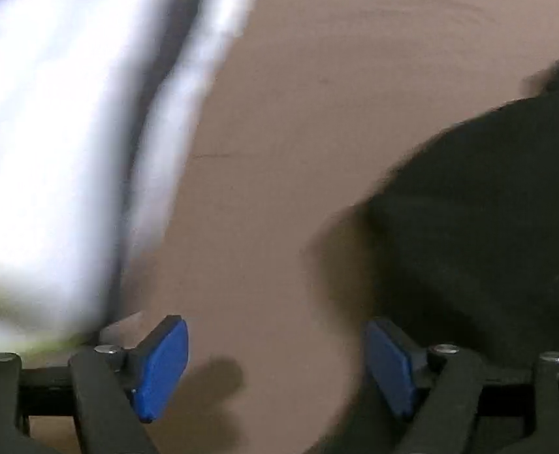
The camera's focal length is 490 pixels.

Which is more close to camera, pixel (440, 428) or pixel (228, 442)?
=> Pixel (440, 428)
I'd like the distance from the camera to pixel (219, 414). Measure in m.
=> 0.239 meters
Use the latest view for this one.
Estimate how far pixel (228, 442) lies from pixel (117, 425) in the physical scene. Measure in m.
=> 0.176 meters
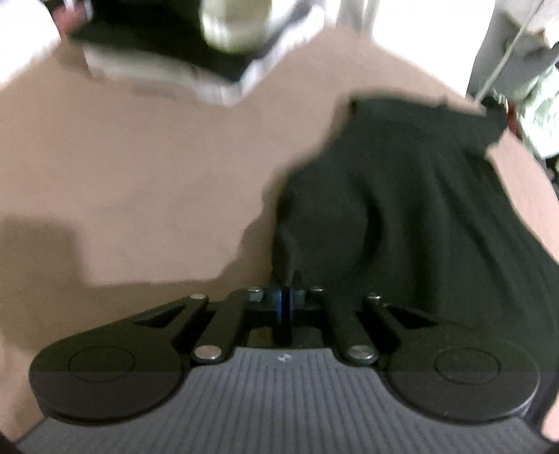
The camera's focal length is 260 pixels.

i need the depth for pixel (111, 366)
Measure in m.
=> 0.050 meters
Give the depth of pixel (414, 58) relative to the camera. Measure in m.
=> 0.692 meters
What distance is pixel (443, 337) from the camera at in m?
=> 0.062 meters
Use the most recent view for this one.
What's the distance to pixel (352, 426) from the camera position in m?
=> 0.039 meters
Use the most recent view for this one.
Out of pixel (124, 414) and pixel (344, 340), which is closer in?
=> Pixel (124, 414)
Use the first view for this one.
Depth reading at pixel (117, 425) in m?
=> 0.073 meters
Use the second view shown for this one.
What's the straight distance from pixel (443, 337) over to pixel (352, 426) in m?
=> 0.041 meters
